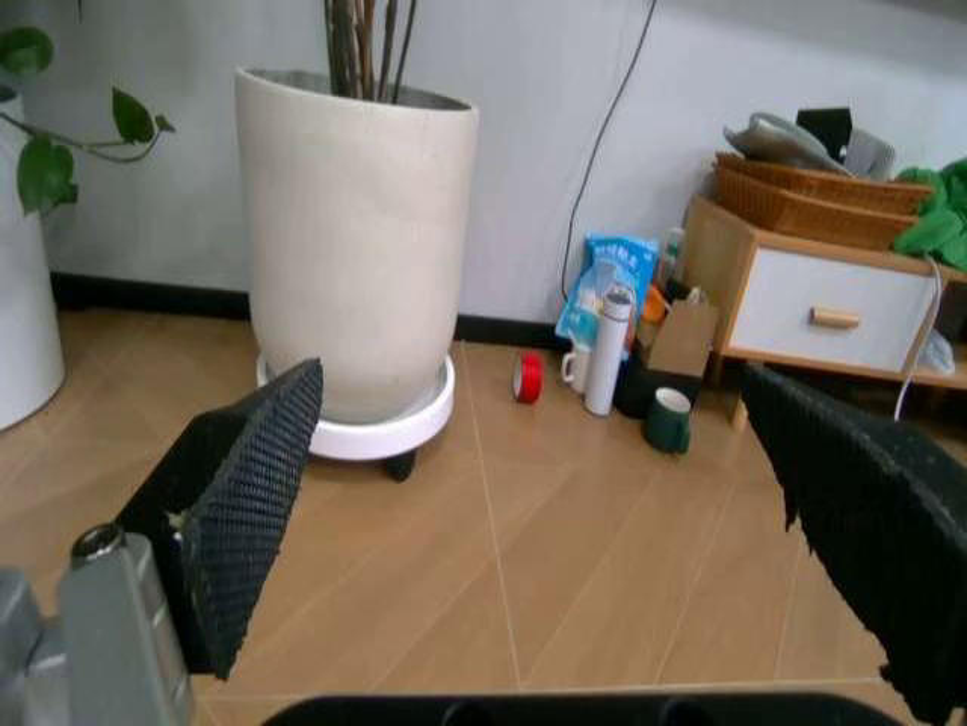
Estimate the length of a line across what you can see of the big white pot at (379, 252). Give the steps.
Actual size ~ 34.7 cm
Opposite edges: (251, 238), (461, 262)
Apparent size = sqrt((461 - 251)**2 + (262 - 238)**2) = 211 px
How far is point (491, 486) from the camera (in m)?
0.96
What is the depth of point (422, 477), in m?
0.95
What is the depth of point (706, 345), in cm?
116.4
